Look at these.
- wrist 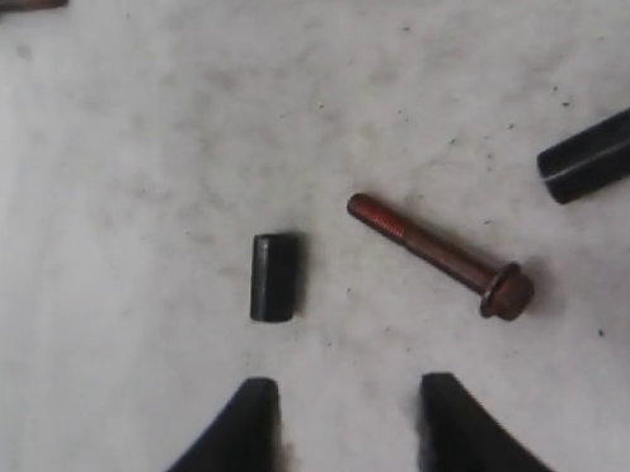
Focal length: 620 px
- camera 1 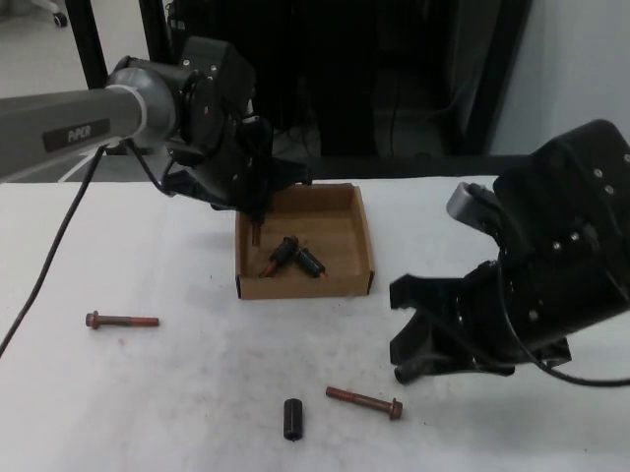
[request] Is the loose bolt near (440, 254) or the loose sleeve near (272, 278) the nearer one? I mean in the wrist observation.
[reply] loose bolt
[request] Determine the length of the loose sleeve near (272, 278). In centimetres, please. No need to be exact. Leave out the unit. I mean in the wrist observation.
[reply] 4
